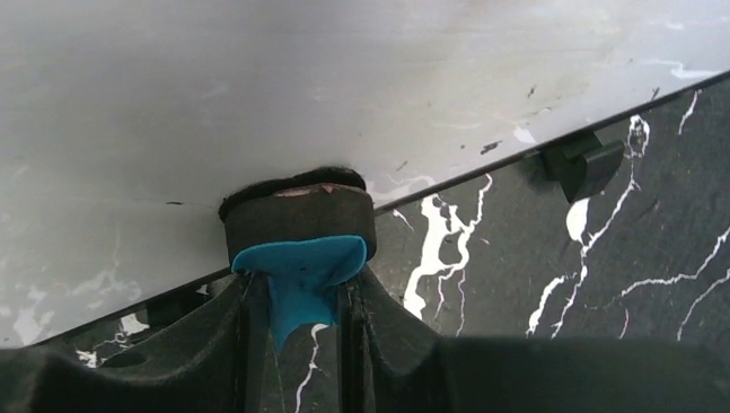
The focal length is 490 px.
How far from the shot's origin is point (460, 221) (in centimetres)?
19.3

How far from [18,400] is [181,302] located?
0.517 feet

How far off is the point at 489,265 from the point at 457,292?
0.65 inches

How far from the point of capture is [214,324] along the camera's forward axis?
90 millimetres

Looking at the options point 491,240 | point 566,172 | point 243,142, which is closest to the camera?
point 243,142

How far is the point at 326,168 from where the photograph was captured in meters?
0.132

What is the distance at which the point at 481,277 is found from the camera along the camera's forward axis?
0.652ft

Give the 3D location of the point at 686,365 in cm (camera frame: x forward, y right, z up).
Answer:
(3.5, 2.2, -1.1)

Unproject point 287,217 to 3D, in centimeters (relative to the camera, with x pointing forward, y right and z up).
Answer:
(11.9, -1.9, -0.3)

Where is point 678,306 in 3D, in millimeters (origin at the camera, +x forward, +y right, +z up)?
(212, 131, -42)

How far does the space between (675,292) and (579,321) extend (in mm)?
42

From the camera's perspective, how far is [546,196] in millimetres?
196

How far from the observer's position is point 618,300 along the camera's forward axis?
0.684 ft

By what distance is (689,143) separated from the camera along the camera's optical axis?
0.652 feet

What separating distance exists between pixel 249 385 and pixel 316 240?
3.6 cm

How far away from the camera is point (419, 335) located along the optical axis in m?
0.087

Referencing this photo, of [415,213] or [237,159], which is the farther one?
[415,213]

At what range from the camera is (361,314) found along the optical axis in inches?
3.86

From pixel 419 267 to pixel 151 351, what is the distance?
0.132 m

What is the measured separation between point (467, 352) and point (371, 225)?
3.59 inches

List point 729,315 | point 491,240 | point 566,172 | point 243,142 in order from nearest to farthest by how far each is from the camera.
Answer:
point 243,142
point 566,172
point 491,240
point 729,315

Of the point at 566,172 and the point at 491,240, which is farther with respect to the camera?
the point at 491,240

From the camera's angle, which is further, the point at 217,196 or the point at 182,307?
the point at 182,307
